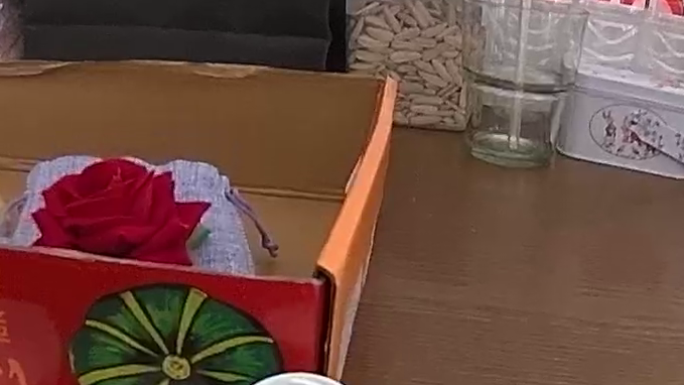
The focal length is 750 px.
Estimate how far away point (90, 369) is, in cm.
19.5
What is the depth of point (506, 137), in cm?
48.6
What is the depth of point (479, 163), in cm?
48.7
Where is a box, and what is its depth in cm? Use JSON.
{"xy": [596, 124], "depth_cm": 49.4}
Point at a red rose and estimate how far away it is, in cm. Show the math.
Location: (121, 211)
Endpoints: (42, 196), (201, 220)
Size in the image = √((201 − 42)² + (220 − 196)²) = 161 px
Real size ≈ 5.2 cm
Distance = focal length × real size / size in the image = 750 × 5.2 / 161 = 24.2 cm
